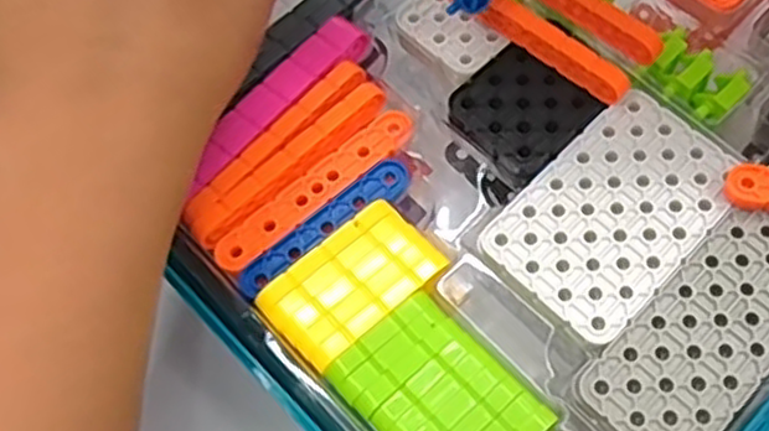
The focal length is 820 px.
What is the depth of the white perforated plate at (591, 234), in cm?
25.0
